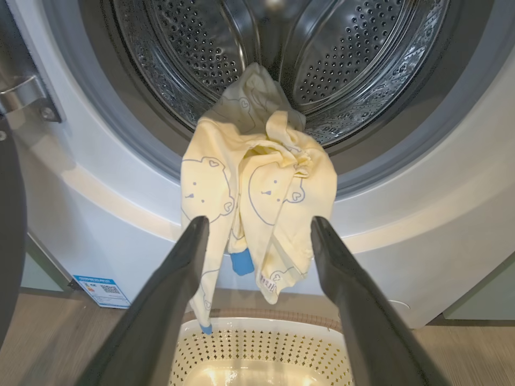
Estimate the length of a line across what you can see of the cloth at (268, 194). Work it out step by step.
Physical size ≈ 15.4 cm
Edges: (181, 203), (336, 187)
Size in pixels = √((336 - 181)² + (203 - 187)²) = 156 px
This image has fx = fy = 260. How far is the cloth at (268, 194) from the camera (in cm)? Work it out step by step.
Depth = focal length × physical size / size in pixels = 260 × 15.4 / 156 = 25.7 cm
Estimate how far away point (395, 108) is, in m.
0.26
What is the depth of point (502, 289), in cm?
35.5
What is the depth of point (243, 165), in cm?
27.4
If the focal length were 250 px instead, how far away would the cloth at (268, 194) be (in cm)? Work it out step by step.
Depth = focal length × physical size / size in pixels = 250 × 15.4 / 156 = 24.7 cm
